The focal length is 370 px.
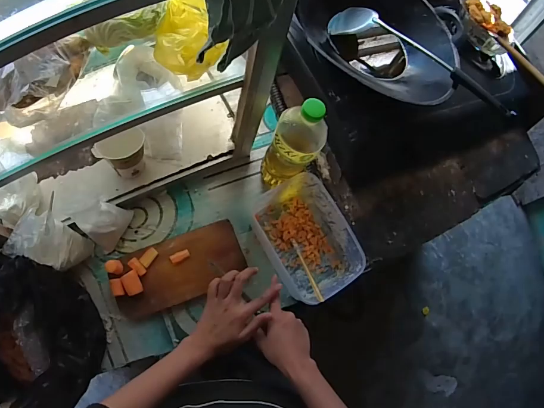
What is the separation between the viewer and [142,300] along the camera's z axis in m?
0.568

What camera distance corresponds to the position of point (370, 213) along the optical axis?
702 millimetres

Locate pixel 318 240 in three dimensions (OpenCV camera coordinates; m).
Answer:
(0.087, 0.065, 0.671)

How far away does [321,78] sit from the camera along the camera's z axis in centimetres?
66.3

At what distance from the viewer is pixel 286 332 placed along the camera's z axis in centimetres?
49.4

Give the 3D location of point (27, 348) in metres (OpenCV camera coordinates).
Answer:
(-0.338, 0.209, 0.406)

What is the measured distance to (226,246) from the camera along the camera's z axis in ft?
2.075

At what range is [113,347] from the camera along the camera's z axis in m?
0.552

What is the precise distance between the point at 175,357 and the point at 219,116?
1.420ft

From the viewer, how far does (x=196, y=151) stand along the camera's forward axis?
0.645 meters

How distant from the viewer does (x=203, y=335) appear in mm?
473

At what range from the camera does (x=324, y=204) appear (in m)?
0.639

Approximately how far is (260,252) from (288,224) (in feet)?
0.231

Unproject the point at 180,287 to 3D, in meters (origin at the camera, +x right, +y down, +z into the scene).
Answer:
(-0.152, 0.141, 0.592)

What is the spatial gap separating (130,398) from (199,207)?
0.369 m

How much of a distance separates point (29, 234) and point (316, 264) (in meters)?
0.476
